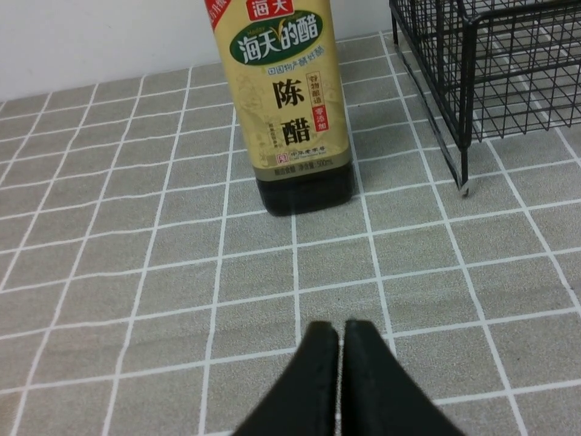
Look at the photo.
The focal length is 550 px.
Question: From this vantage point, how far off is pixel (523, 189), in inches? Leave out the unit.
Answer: 14.5

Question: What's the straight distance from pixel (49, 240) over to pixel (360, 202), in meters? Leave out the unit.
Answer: 0.231

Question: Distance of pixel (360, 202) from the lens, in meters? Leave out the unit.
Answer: 0.390

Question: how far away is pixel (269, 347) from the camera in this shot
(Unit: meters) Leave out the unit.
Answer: 0.313

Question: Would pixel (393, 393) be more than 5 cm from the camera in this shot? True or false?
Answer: true

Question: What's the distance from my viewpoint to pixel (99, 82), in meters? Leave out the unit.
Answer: 0.592

